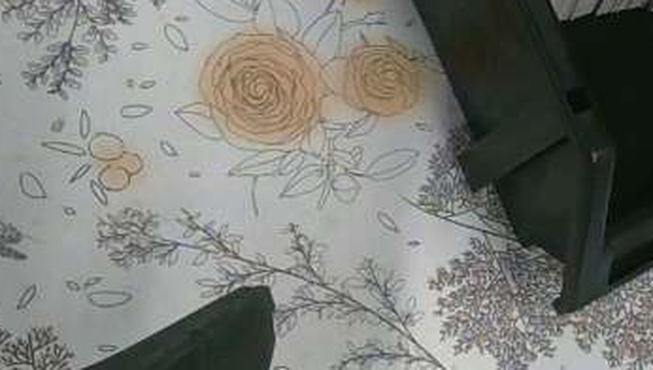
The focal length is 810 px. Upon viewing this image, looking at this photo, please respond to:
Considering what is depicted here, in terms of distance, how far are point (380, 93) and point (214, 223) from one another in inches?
2.83

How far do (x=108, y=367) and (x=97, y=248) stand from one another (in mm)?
147

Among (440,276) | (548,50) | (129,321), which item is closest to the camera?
(548,50)

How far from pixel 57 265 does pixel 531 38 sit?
0.148m

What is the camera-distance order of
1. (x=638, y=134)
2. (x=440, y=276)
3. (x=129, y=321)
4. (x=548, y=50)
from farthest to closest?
(x=638, y=134), (x=440, y=276), (x=129, y=321), (x=548, y=50)

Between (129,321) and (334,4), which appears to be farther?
(334,4)

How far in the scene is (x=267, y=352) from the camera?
15.4 cm

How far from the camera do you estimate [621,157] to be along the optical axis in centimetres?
29.8

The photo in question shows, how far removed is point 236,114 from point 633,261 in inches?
5.38

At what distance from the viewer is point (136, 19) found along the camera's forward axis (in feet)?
0.897

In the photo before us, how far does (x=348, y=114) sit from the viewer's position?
0.280m

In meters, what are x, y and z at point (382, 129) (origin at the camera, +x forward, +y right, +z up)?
(0.281, 0.020, 0.019)

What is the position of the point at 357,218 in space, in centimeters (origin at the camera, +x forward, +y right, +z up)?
(27.2, 1.1, -1.1)

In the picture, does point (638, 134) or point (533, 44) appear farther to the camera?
point (638, 134)

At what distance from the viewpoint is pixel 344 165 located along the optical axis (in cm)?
27.5

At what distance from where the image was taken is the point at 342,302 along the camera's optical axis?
264 millimetres

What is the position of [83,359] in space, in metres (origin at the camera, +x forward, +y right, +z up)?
(0.245, -0.066, -0.049)

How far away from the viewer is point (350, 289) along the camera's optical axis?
265 millimetres

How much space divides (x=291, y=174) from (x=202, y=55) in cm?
4.7

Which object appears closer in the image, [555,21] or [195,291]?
[555,21]

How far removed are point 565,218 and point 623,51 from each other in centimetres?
10.4

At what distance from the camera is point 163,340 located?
0.120 metres

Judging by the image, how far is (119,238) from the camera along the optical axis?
0.837ft
